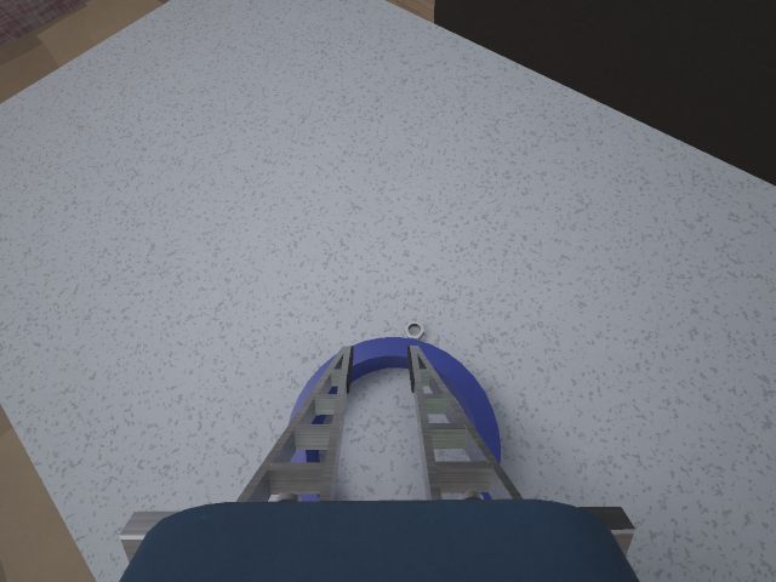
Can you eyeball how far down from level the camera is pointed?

65 deg

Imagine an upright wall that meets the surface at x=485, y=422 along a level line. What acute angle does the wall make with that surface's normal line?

0 deg

